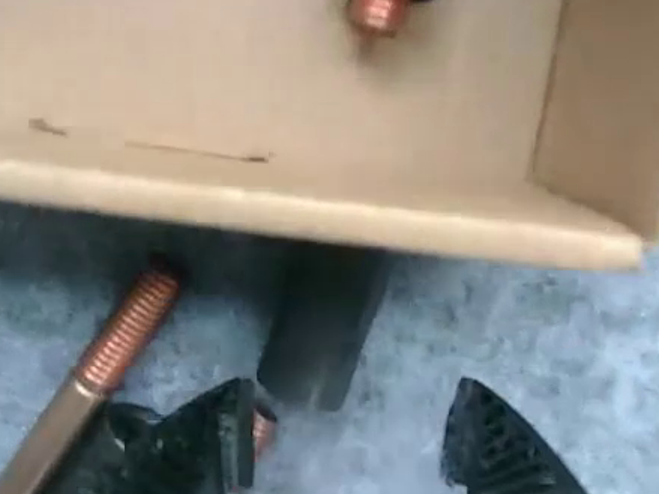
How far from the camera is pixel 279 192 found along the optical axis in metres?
0.08

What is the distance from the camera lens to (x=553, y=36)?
0.13 meters

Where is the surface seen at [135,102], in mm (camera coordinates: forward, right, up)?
(128, -37, 27)

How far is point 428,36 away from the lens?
0.414 feet

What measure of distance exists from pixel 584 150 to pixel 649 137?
0.02 m

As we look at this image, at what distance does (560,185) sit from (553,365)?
0.04 meters

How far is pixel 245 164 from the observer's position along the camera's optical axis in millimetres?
117

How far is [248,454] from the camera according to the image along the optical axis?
11.2 cm

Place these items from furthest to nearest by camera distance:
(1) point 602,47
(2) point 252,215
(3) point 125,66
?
(3) point 125,66 > (1) point 602,47 > (2) point 252,215

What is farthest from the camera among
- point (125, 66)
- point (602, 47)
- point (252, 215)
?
point (125, 66)

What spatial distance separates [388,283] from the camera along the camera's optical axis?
0.14 meters

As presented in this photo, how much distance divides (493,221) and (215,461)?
58mm

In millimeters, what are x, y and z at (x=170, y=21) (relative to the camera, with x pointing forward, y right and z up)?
(126, -29, 41)

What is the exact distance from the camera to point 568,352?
0.14m

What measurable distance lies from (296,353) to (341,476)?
0.118 feet

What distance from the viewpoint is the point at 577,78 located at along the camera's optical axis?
0.11m

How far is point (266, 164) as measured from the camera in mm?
121

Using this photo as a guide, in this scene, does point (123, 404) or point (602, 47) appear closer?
point (602, 47)

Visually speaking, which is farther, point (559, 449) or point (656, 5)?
point (559, 449)

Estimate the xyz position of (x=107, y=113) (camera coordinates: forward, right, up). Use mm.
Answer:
(129, -42, 25)

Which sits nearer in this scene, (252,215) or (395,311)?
(252,215)

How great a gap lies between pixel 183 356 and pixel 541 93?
0.284 ft

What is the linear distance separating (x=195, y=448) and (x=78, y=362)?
4.3 cm
